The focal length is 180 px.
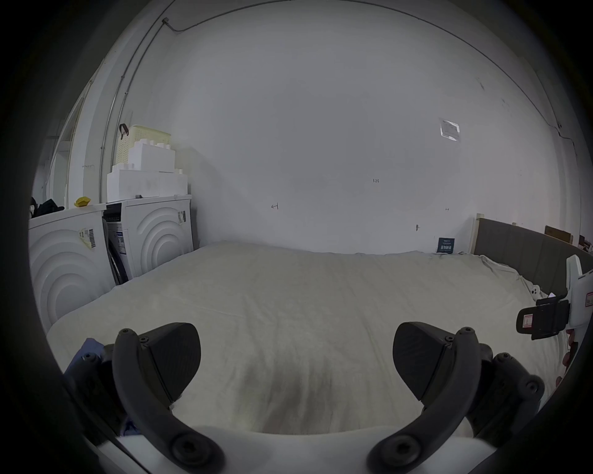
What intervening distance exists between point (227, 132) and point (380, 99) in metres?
1.093

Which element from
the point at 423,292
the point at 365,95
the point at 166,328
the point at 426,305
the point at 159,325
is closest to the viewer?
the point at 166,328

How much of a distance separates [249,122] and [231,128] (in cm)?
13.7

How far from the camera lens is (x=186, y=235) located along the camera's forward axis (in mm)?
1041

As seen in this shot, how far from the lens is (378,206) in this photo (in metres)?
1.036

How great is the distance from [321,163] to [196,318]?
102.0 cm

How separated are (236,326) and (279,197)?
2.811 ft

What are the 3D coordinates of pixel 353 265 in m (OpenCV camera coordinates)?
(0.278, 0.137, 0.824)

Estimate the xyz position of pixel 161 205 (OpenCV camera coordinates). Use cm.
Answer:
(-76.2, -17.8, 78.4)

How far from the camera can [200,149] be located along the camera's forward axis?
108.3 cm

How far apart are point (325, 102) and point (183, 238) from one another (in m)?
1.292

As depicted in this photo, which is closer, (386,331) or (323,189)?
(386,331)

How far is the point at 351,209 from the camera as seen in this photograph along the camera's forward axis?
1060 millimetres

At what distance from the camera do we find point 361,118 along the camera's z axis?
920mm

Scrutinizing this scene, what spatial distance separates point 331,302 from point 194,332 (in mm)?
480

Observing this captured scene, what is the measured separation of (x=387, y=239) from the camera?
3.501 ft

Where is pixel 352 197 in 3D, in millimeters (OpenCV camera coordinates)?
(347, -249, 1045)

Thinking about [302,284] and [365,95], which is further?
[365,95]

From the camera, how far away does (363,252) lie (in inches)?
43.37

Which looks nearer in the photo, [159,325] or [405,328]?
[405,328]

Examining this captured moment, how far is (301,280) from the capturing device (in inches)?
25.94

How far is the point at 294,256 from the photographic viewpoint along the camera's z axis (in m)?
0.936

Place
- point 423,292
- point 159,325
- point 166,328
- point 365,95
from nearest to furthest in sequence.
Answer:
point 166,328 < point 159,325 < point 423,292 < point 365,95
